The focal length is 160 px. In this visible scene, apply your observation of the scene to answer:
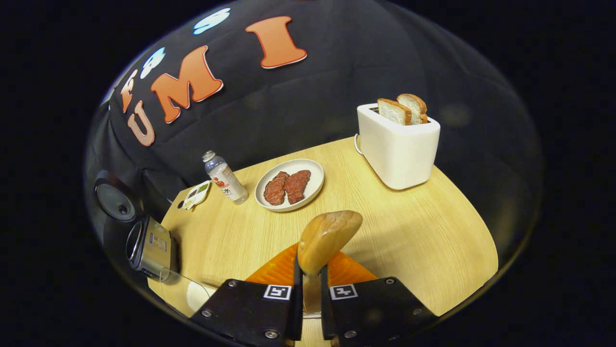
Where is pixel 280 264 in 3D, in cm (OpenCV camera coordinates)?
(-2.2, 7.5, 9.7)

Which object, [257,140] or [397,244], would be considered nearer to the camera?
[397,244]

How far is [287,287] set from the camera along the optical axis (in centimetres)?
6.6

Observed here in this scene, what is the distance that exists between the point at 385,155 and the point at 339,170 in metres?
0.17

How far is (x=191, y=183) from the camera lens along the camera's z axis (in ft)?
2.25

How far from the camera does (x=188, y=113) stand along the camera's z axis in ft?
1.46

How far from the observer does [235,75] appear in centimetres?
39.1

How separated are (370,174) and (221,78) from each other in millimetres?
627

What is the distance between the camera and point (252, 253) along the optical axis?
27.8 centimetres

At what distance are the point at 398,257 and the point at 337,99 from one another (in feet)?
1.84

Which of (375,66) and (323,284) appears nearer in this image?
(323,284)

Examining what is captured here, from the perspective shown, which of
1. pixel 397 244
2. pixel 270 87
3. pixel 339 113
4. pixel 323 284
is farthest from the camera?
pixel 339 113

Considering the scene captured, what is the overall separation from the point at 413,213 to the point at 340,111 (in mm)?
464

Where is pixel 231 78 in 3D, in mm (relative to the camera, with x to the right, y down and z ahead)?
(-281, -401, 394)

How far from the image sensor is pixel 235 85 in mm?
418

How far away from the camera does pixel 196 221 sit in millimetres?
416

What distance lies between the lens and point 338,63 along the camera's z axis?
0.39 metres

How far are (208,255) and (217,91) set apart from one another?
24.19 inches

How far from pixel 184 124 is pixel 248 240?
0.62 metres

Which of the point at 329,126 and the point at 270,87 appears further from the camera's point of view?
the point at 329,126

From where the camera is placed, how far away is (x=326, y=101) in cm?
49.8

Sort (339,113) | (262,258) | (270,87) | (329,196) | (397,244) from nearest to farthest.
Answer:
(397,244) → (262,258) → (329,196) → (270,87) → (339,113)

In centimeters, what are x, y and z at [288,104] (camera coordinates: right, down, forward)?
(-7.6, -29.4, 49.7)
